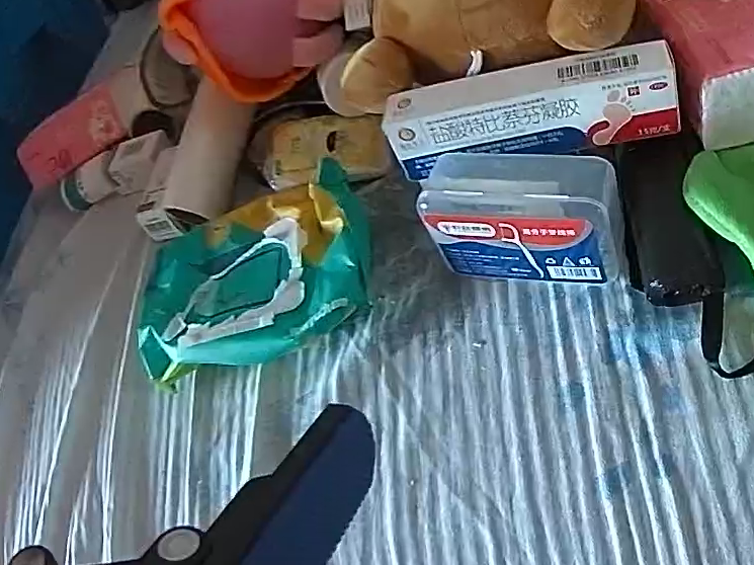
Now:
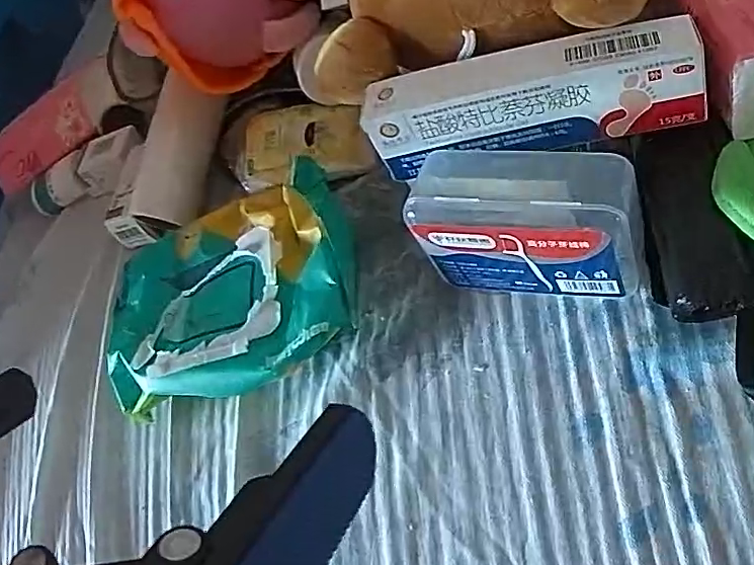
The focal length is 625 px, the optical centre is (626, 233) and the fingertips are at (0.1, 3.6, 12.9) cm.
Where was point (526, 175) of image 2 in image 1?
[523, 176]
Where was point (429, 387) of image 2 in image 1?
[433, 360]
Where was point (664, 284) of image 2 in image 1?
[640, 270]
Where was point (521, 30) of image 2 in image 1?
[522, 52]
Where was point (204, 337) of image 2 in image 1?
[234, 312]
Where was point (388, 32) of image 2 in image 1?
[406, 51]
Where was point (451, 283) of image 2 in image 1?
[456, 270]
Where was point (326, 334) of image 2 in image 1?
[344, 310]
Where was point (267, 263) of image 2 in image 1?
[293, 249]
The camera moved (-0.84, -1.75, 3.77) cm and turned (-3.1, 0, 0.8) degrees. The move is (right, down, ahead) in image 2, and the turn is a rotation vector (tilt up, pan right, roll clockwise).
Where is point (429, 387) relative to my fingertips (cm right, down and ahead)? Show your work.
Match in image 1: (433, 360)
Lens distortion: small
With the camera's turn undone = (433, 360) rotated by (3.1, 0, -0.8) degrees = (436, 328)
Shift in y = 328 - 387 = -59 px
Pixels from centre = 328 - 233 = 95 px
Depth = (focal length · move down - pixels from centre · move ahead) / shift = (625 · (-1.75) - 95 · 3.77) / (-59) = (-1093.75 - 358.15) / (-59) = -1451.9 / (-59) = 24.6 cm
Right of the camera ≈ -8.2 cm
Down from the camera ≈ 6.4 cm
Offset = (right, down, depth) - fingertips = (-8.2, 6.4, 24.6) - (0.1, 3.6, 12.9) = (-8.3, 2.8, 11.7) cm
If I closed now, would that point be between the fingertips? no
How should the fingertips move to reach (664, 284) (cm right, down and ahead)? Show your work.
Match in image 1: (640, 270)
Lens distortion: small
With the camera's turn undone = (640, 270) rotated by (3.1, 0, -0.8) degrees = (640, 236)
Shift in y = 236 - 284 = -48 px
Pixels from centre = 236 - 233 = 3 px
Depth = (focal length · move down - pixels from centre · move ahead) / shift = (625 · (-1.75) - 3 · 3.77) / (-48) = (-1093.75 - 11.31) / (-48) = -1105.06 / (-48) = 23.0 cm
Right of the camera = (x - centre x) · depth / focal length = (664 - 626) · 23.0 / 625 = 1.4 cm
Down from the camera = (y - centre y) · depth / focal length = (284 - 233) · 23.0 / 625 = 1.9 cm
Offset = (right, down, depth) - fingertips = (1.4, 1.9, 23.0) - (0.1, 3.6, 12.9) = (1.3, -1.7, 10.1) cm
If I closed now, would that point be between the fingertips? no
